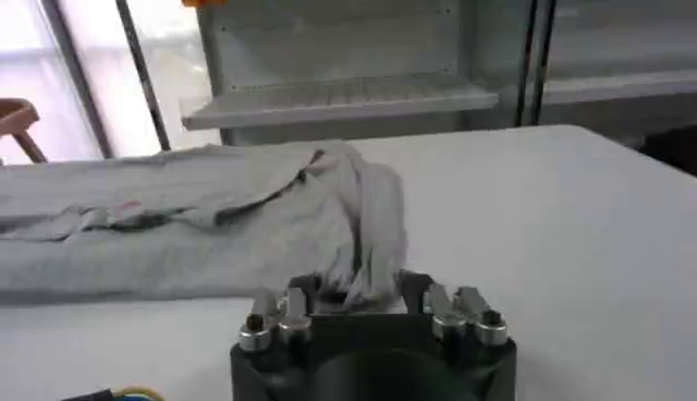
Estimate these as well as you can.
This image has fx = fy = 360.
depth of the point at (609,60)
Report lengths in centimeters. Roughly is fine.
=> The point at (609,60) has a depth from the camera of 130 cm.
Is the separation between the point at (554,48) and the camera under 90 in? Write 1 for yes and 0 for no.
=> 1
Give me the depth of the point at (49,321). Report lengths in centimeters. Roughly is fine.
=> Relative to the camera, the point at (49,321) sits at a depth of 22 cm.
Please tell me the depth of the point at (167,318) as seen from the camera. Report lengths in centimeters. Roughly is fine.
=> The point at (167,318) appears at a camera distance of 22 cm.
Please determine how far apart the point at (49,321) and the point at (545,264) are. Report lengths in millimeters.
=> A string stretched from the point at (49,321) to the point at (545,264) would measure 320 mm.
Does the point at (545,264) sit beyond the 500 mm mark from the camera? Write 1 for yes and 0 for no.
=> 0
